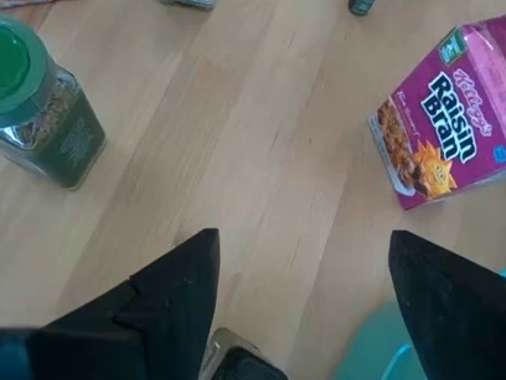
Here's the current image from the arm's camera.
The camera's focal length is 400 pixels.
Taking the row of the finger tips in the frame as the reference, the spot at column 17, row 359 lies below it.
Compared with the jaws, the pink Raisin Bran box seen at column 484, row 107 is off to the right.
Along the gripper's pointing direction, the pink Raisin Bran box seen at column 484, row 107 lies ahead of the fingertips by 9 centimetres.
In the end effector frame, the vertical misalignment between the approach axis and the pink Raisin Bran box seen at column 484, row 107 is 2 centimetres up.
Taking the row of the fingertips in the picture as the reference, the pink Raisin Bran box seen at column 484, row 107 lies above it.
